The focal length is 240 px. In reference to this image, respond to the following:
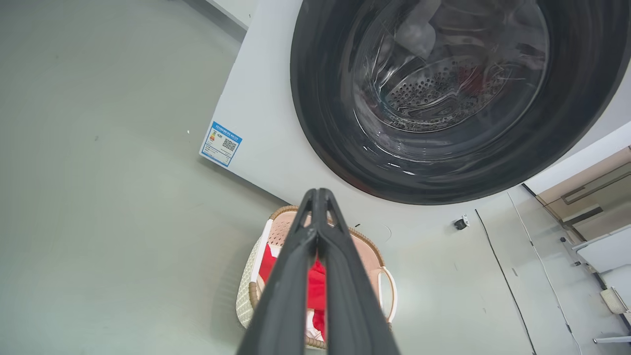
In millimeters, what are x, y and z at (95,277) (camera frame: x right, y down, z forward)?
(-357, 144, 367)

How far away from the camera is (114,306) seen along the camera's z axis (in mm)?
362

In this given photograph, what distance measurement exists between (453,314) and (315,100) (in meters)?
0.96

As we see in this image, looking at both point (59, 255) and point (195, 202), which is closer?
point (59, 255)

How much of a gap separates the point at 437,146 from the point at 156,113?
692 millimetres

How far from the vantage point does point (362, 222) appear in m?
0.65

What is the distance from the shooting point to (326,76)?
1.288ft

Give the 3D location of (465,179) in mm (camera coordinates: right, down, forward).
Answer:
(307, -19, 483)

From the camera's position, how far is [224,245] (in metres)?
0.53

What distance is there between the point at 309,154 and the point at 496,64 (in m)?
0.37

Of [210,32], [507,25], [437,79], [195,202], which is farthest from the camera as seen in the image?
[210,32]

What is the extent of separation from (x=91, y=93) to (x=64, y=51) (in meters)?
0.15

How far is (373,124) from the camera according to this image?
1.529ft

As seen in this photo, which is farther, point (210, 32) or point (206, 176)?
point (210, 32)

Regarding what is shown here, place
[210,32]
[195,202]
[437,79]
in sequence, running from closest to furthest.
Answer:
[437,79] < [195,202] < [210,32]

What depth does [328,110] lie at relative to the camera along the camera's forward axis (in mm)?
431

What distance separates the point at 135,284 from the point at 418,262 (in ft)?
3.04

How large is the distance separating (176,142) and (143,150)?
0.08 meters

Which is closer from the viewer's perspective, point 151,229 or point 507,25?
point 507,25

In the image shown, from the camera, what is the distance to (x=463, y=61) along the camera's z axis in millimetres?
395

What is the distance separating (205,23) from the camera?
1017 mm

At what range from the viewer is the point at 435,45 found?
15.21 inches

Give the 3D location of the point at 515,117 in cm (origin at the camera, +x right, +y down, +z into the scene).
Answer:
(35.2, -12.7, 40.5)
